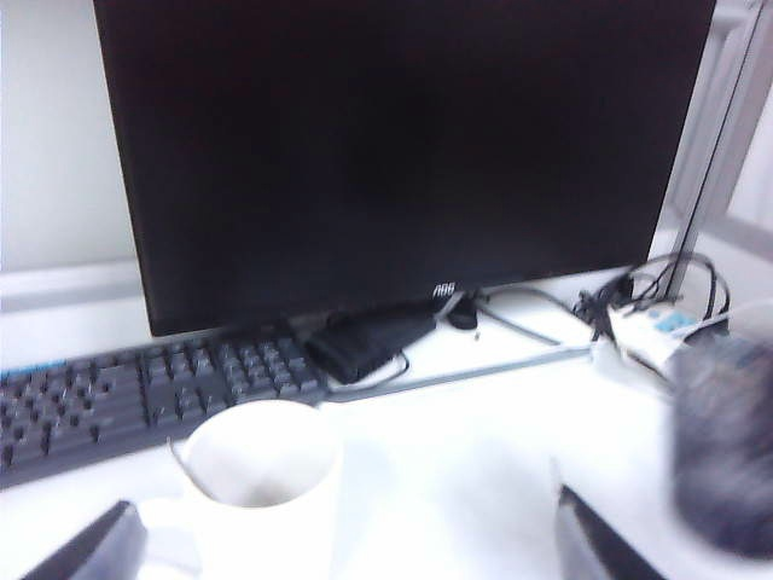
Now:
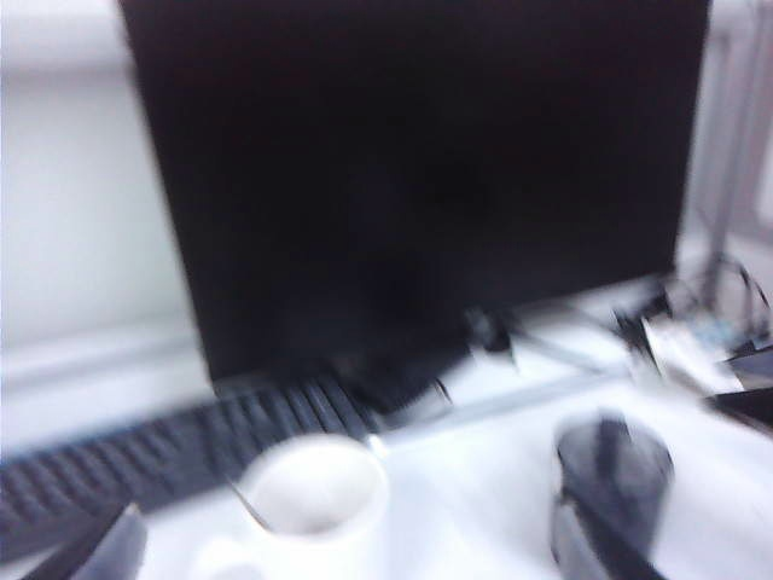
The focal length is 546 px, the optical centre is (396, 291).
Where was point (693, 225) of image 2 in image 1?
[669, 220]
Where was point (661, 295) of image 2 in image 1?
[627, 285]
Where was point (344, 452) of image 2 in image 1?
[300, 423]
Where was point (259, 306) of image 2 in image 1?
[216, 252]
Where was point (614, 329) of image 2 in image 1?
[578, 313]
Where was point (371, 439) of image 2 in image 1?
[325, 404]
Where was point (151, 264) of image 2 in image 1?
[97, 192]
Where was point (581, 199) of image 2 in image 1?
[569, 177]
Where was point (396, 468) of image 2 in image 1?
[349, 437]
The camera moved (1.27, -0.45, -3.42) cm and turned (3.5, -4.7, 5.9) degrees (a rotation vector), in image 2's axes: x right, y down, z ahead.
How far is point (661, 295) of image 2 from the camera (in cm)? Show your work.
Match in image 1: (627, 285)
Lens distortion: small
With the camera's turn undone = (627, 285) rotated by (-3.5, 4.7, -5.9) degrees = (682, 292)
Parallax in x = 682 − 661 = 21 px
Pixels from centre = 682 − 396 = 286 px
Depth = (focal length × move right − pixels from centre × move ahead) ÷ parallax = (546 × 1.27 − 286 × (-3.42)) ÷ 21 = (693.42 − (-978.12)) ÷ 21 = 1671.54 ÷ 21 = 79.6 cm
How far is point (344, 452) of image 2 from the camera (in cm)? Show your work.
Match in image 1: (300, 423)
Lens distortion: small
With the camera's turn undone = (300, 423) rotated by (-3.5, 4.7, -5.9) degrees = (360, 464)
Parallax in x = 360 − 344 = 16 px
Pixels from centre = 360 − 396 = -36 px
Depth = (focal length × move right − pixels from centre × move ahead) ÷ parallax = (546 × 1.27 − (-36) × (-3.42)) ÷ 16 = (693.42 − 123.12) ÷ 16 = 570.3 ÷ 16 = 35.6 cm
